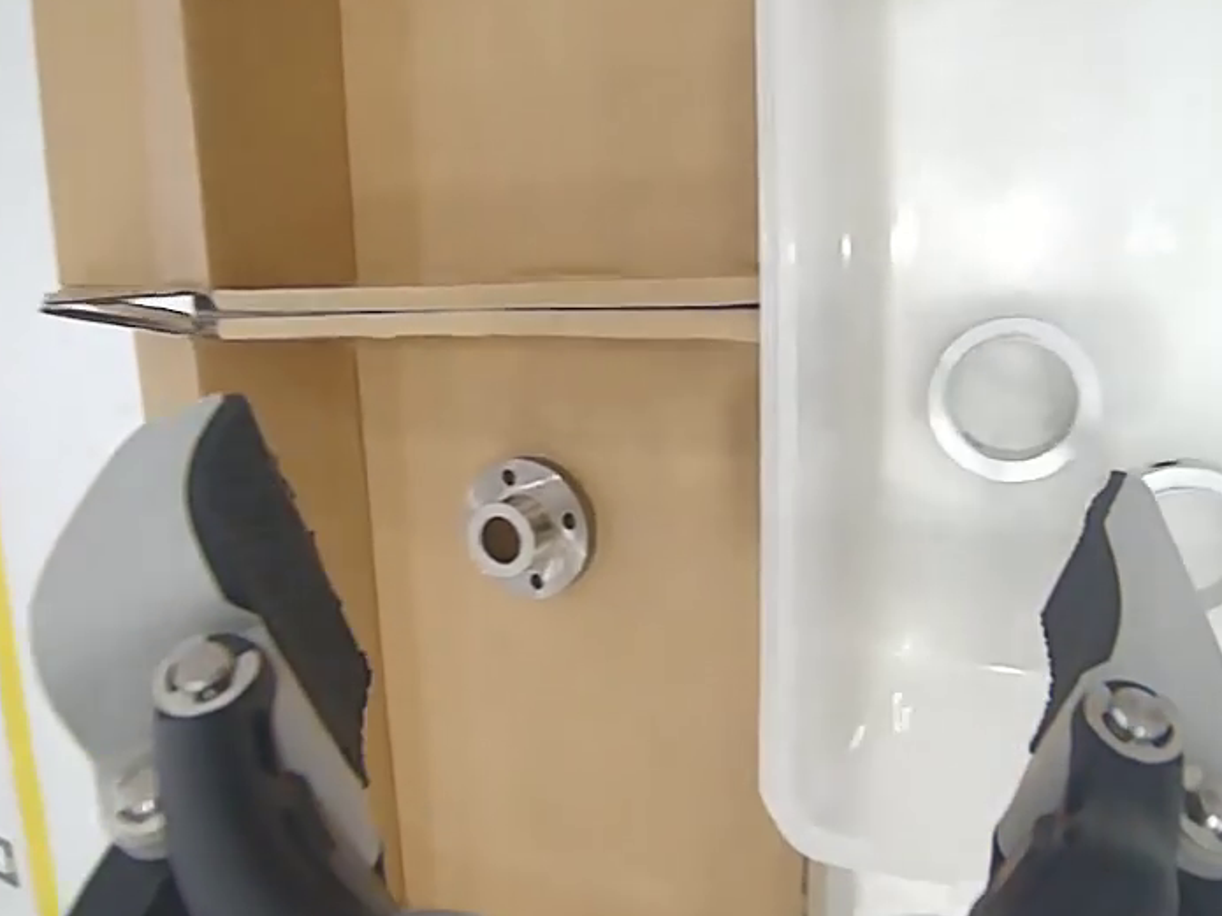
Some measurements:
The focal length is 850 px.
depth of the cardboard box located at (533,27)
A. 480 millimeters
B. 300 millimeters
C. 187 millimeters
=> B
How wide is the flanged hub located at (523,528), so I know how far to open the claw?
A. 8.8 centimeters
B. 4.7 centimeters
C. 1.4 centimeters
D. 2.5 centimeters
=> B
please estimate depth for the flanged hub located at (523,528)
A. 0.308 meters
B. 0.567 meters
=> A
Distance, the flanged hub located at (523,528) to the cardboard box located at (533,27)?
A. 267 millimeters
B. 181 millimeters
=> B
